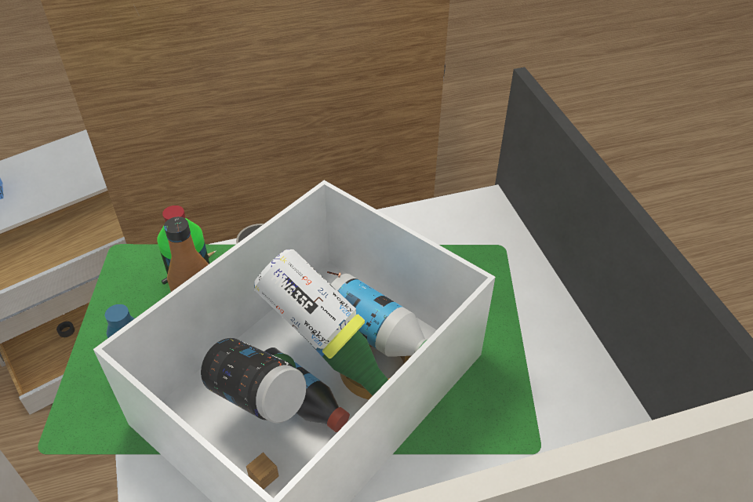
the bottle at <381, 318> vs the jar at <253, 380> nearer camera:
The jar.
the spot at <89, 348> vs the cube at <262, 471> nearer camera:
The cube at <262, 471>.
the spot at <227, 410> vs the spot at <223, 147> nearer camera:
The spot at <227, 410>.
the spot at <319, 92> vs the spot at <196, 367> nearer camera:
The spot at <196, 367>.
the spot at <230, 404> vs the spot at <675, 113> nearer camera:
The spot at <230, 404>.
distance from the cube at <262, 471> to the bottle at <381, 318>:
0.249 m.
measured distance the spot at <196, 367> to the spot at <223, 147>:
0.605 m.
